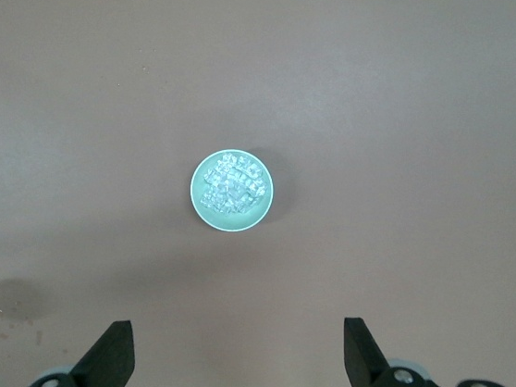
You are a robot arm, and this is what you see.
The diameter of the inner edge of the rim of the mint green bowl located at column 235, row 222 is 125 millimeters.
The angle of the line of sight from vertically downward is 8 deg.
